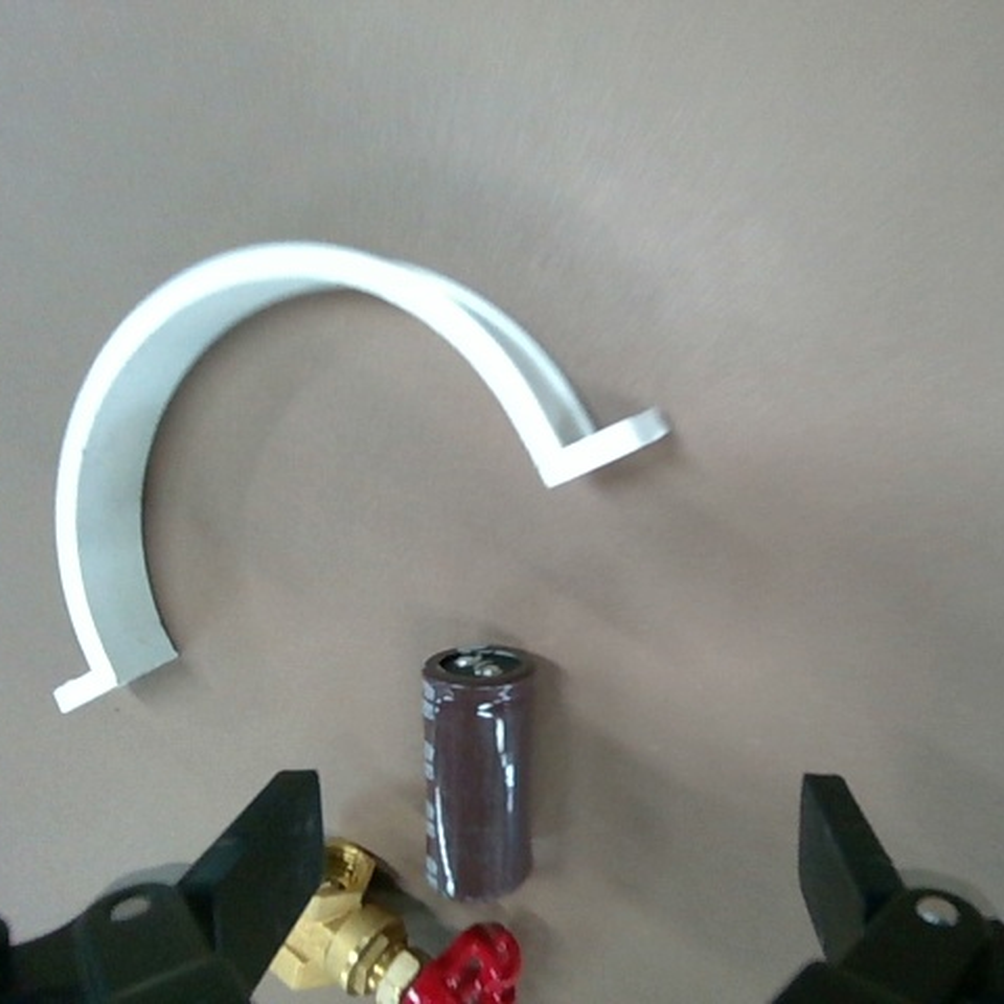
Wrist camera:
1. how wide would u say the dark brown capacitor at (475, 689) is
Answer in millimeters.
Close to 26 millimeters.
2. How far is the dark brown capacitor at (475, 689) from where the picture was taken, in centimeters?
20.7 centimeters, roughly.
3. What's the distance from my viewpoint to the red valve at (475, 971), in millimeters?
About 215 millimeters.
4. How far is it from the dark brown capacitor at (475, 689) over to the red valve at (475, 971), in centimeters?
Approximately 7.8 centimeters.
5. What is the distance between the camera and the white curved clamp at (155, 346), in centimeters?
Close to 22.1 centimeters.
